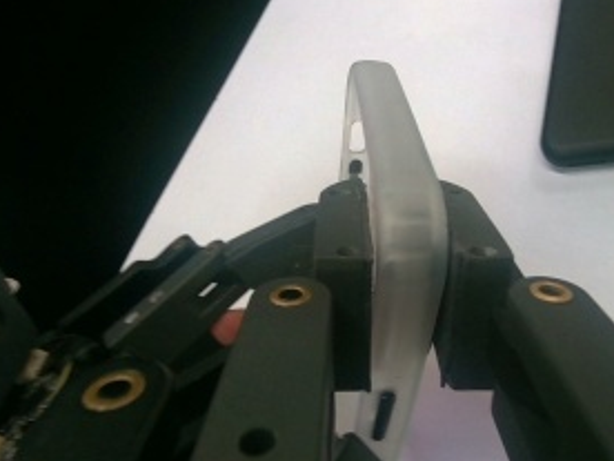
What distance separates pixel (30, 417) from pixel (439, 424) (millimetres)? Format: JSON
Answer: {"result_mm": 144}
i need the depth for pixel (12, 319)
Give it in millimetres. Format: JSON
Answer: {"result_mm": 145}
please estimate depth for pixel (372, 415)
Give it in millimetres. Format: JSON
Answer: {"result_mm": 96}
How far from pixel (12, 319) is pixel (372, 415) (millimetres)? Format: JSON
Answer: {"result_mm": 108}
Which has the lower depth value, pixel (127, 279) or pixel (439, 424)? Format: JSON
Answer: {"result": "pixel (127, 279)"}
is the camera less than 300 mm away from pixel (296, 30)
Format: JSON
Answer: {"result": false}
In this image, is pixel (30, 417) over 240 mm away from the camera? Format: JSON
Answer: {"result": false}
Can you estimate how far pixel (127, 279) is from pixel (334, 23) (millimetres)? Format: JSON
Answer: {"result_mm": 292}
